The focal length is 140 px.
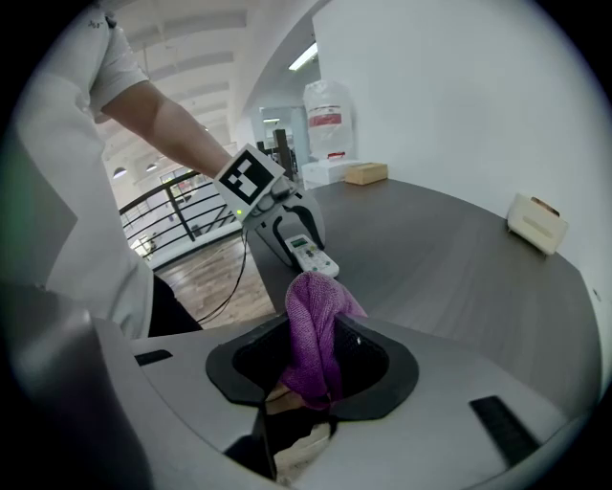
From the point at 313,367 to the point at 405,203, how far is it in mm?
532

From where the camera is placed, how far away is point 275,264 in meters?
0.275

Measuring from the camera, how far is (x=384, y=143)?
0.642m

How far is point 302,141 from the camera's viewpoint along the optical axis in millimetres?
3943

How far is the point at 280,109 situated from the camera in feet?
11.123

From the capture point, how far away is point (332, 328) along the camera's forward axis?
95 millimetres

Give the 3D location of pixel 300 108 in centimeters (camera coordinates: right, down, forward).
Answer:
(-32.0, -396.8, 335.9)

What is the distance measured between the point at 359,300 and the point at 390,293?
50mm

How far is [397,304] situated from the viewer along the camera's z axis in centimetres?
17.7

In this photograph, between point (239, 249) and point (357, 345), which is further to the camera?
point (239, 249)

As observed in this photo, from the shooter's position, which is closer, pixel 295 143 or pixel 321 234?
pixel 321 234

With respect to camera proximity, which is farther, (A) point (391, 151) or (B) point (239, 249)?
(B) point (239, 249)

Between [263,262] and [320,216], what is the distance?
14.7 centimetres

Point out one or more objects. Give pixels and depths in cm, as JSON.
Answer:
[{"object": "bunched purple cloth", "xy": [315, 311], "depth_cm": 10.0}]

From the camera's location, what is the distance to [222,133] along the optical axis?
3.552 m

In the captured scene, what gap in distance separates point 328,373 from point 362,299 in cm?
12.8

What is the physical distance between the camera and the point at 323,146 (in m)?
0.730

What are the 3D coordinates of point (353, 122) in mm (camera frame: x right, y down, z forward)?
(260, -745, 729)
